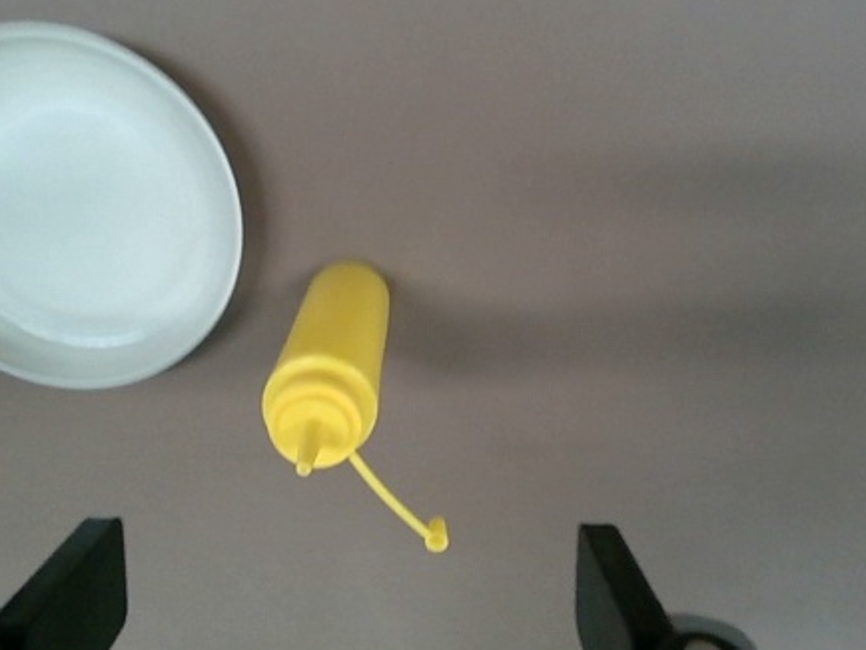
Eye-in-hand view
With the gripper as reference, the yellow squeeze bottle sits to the left.
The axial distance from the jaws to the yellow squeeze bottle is 139 millimeters.
